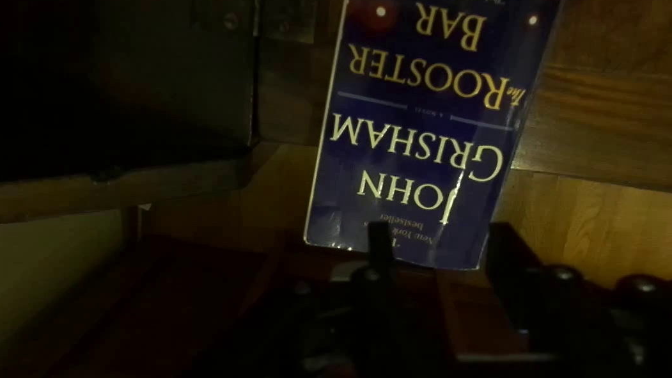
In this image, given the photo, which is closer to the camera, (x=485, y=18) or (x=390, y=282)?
(x=390, y=282)

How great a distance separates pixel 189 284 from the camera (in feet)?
3.494

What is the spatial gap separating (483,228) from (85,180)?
202 millimetres

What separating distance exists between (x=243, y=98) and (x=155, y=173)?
0.069 m

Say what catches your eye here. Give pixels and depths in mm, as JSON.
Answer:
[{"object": "blue book", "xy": [430, 114], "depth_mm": 242}]

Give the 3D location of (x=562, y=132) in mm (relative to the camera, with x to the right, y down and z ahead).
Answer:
(134, -33, 272)

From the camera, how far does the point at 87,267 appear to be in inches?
40.16

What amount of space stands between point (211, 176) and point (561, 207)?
1.092 m

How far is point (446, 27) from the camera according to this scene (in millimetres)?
229

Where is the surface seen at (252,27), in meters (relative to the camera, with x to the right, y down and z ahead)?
(-0.045, -0.089, 0.262)

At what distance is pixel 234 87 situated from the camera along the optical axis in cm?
27.3

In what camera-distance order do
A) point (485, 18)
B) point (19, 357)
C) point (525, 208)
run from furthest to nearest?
point (525, 208)
point (19, 357)
point (485, 18)

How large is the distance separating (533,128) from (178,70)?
209 mm

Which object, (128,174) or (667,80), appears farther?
(667,80)

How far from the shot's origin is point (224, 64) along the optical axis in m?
0.269

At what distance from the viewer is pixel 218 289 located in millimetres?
1062

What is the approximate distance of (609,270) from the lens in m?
1.193

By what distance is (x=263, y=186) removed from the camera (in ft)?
3.853
